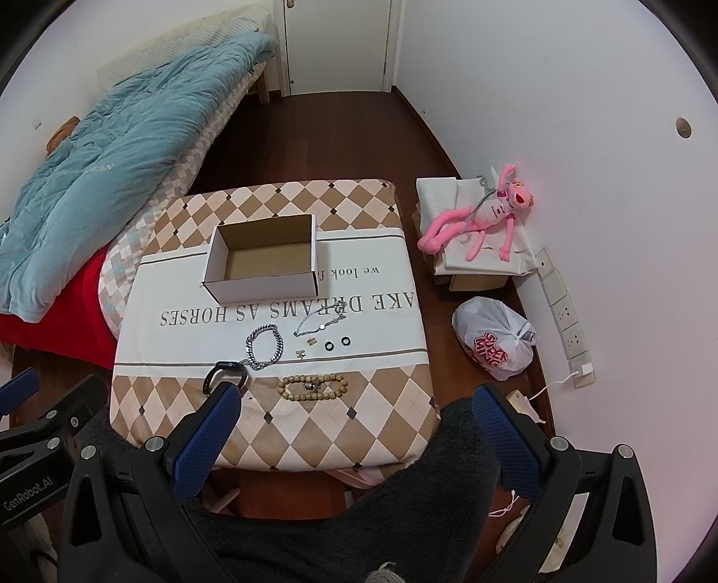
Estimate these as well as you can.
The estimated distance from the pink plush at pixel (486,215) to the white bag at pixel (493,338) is 16 inches.
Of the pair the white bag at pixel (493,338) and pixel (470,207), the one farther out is pixel (470,207).
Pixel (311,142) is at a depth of 55 inches.
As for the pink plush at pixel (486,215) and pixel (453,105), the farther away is pixel (453,105).
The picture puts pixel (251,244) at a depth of 19 inches.
